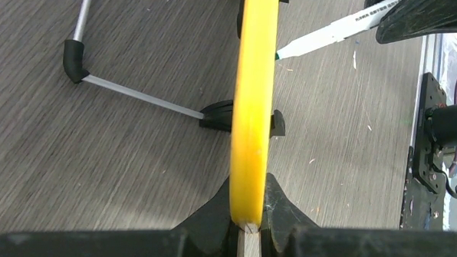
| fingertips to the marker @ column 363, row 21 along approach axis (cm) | 6 |
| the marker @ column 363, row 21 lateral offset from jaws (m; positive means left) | -0.05 |
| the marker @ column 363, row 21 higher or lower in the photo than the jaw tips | higher |
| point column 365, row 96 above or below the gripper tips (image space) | above |
